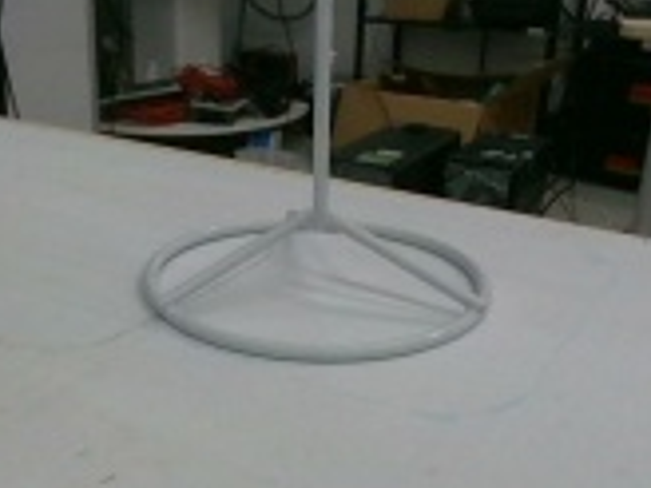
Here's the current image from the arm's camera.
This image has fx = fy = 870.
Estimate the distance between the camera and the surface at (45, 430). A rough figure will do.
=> 24 cm
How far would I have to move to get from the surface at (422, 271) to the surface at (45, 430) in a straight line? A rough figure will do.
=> 16 cm
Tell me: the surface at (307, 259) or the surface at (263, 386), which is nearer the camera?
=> the surface at (263, 386)
